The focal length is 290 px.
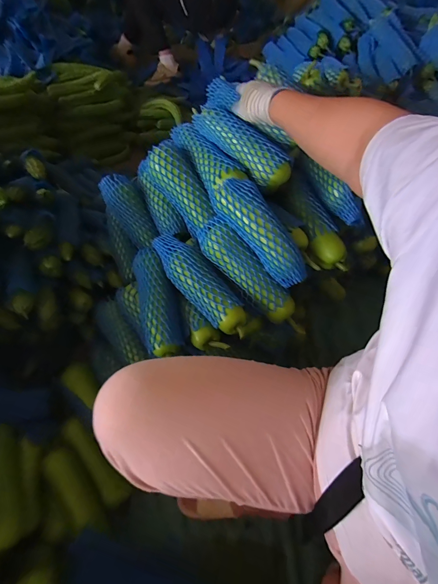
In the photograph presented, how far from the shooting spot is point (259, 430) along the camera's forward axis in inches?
14.69

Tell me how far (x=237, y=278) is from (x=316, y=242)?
17.2 cm

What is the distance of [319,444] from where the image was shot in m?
0.388

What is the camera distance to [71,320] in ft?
2.210

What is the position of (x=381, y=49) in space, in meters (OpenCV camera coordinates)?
(0.521, -0.780, 0.941)

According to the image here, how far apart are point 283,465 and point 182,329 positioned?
28.8 centimetres

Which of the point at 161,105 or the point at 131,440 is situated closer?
the point at 131,440

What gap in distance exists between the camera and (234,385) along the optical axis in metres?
0.423

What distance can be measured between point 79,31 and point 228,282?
1677 millimetres

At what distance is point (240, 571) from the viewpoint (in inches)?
21.72

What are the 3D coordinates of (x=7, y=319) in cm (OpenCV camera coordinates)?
(-43.0, 5.7, 59.7)

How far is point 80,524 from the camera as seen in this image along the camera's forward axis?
20.65 inches

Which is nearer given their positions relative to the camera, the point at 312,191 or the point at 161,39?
the point at 312,191

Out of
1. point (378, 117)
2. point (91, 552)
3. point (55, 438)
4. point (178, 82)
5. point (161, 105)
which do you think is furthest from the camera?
point (178, 82)

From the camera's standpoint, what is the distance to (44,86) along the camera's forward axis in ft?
3.906

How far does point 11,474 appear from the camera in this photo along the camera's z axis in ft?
1.734

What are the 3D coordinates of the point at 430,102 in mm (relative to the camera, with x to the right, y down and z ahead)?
(681, -611, 941)

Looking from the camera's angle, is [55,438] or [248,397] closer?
[248,397]

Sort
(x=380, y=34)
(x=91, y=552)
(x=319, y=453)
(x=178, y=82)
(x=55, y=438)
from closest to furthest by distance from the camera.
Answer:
(x=319, y=453) < (x=91, y=552) < (x=55, y=438) < (x=380, y=34) < (x=178, y=82)

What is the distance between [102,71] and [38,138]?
43.0cm

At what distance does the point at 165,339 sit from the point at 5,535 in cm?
39.5

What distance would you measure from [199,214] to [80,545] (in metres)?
0.653

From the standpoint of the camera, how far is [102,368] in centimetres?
66.3
